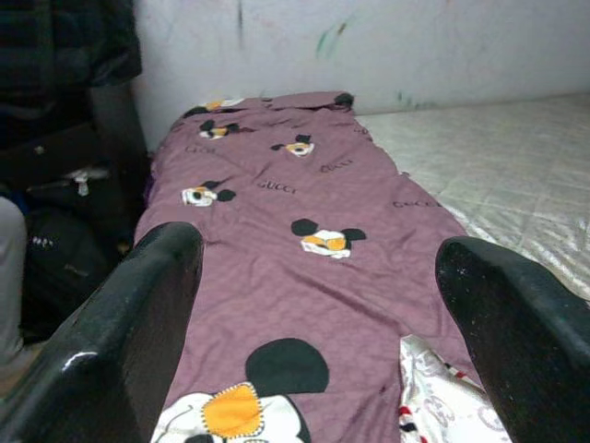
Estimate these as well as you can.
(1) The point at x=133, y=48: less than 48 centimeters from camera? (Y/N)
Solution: N
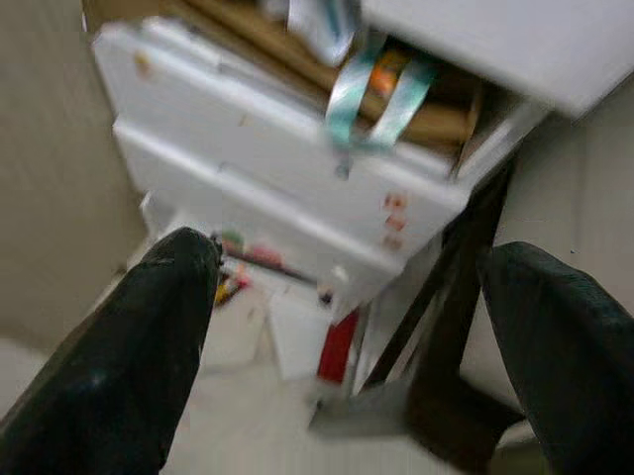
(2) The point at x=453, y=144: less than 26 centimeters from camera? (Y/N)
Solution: N
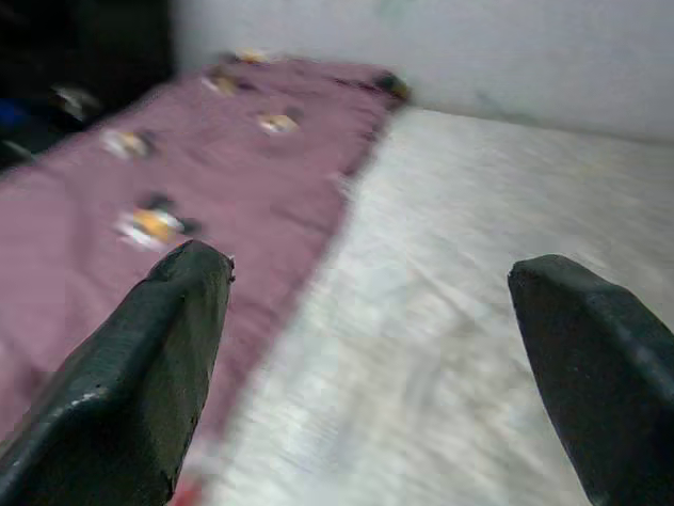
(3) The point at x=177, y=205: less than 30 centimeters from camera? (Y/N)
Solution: N
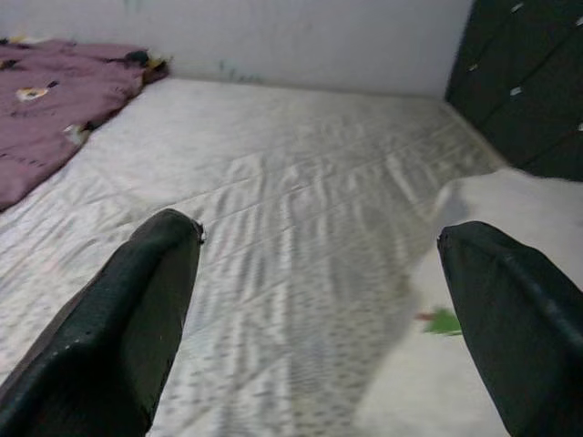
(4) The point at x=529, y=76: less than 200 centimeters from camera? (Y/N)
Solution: Y
